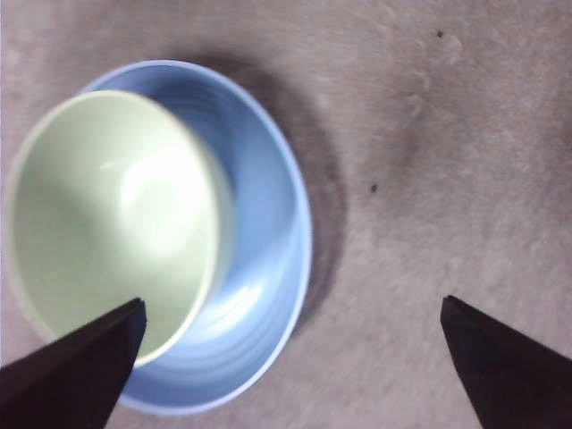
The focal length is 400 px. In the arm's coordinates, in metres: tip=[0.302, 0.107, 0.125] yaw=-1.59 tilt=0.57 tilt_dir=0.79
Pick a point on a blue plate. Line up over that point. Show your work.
Blue plate: pixel (241, 331)
Where the gripper would land: (371, 271)
Offset right in the image ≈ -0.074 m
Offset up in the image ≈ -0.039 m
Image right, in the arm's axes = (cos(yaw), sin(yaw)) = (cos(-1.59), sin(-1.59)) = (-0.019, -1.000)
Image up, in the arm's axes = (-sin(yaw), cos(yaw)) = (1.000, -0.019)
Move = offset right · image right + offset up · image up = -0.074 · (-0.019, -1.000) + (-0.039) · (1.000, -0.019) = (-0.038, 0.075) m
Target = tip + move = (0.302, 0.107) + (-0.038, 0.075) = (0.264, 0.182) m
Length of the move = √((-0.038)² + 0.075²) = 0.084 m
Lined up before moving (within 0.02 m)? 0.084 ≥ 0.02, so no
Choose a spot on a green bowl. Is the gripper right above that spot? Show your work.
Green bowl: pixel (120, 212)
Where the gripper would land: (371, 271)
Offset right in the image ≈ -0.161 m
Offset up in the image ≈ 0.030 m
Image right, in the arm's axes = (cos(yaw), sin(yaw)) = (cos(-1.59), sin(-1.59)) = (-0.019, -1.000)
Image up, in the arm's axes = (-sin(yaw), cos(yaw)) = (1.000, -0.019)
Move = offset right · image right + offset up · image up = -0.161 · (-0.019, -1.000) + 0.030 · (1.000, -0.019) = (0.033, 0.160) m
Target = tip + move = (0.302, 0.107) + (0.033, 0.160) = (0.335, 0.267) m
Length of the move = √(0.033² + 0.160²) = 0.163 m
Lined up (within 0.02 m)? 0.163 ≥ 0.02, so no
